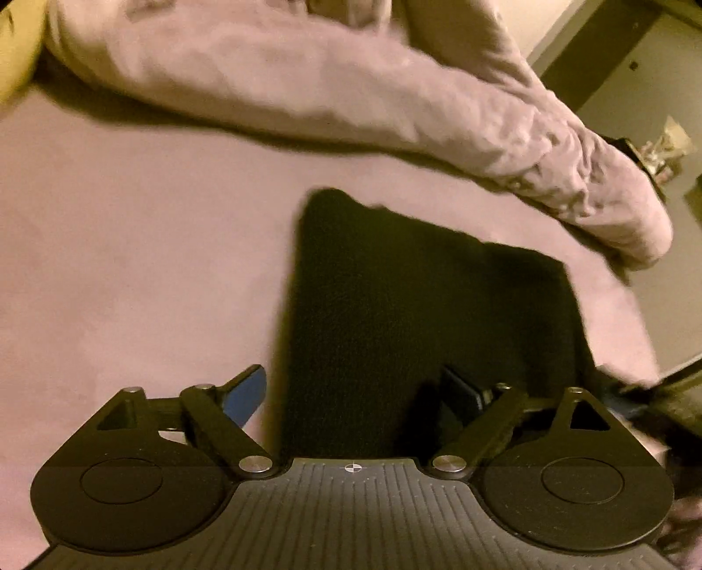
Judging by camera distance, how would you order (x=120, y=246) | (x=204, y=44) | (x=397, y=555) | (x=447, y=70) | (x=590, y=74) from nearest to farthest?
1. (x=397, y=555)
2. (x=120, y=246)
3. (x=204, y=44)
4. (x=447, y=70)
5. (x=590, y=74)

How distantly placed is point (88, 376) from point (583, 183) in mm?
706

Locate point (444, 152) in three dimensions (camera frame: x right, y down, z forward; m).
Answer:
(0.122, -0.182, 0.395)

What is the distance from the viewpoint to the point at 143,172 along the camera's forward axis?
243 mm

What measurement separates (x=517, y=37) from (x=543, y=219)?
1.640 meters

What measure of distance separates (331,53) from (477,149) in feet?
0.743

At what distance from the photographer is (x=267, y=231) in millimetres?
273

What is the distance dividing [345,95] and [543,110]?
388 mm

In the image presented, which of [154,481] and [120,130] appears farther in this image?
[120,130]

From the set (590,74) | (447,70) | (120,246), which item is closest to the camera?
(120,246)

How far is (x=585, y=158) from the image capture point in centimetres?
46.5

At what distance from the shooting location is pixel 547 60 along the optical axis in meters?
2.209

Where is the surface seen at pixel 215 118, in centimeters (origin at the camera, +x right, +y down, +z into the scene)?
(-14.7, -18.7, 29.9)

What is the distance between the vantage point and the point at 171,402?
0.086 meters

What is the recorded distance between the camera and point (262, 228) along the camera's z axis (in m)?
0.272

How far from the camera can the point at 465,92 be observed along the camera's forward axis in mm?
365

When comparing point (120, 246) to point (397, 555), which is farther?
point (120, 246)

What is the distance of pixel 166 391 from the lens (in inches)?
7.18

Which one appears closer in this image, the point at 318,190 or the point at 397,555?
the point at 397,555

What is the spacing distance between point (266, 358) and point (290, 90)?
0.885 feet

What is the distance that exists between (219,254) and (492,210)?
1.153 feet

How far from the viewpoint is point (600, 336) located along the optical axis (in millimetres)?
346

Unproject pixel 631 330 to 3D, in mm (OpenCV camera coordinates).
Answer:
(465, 65, 400)
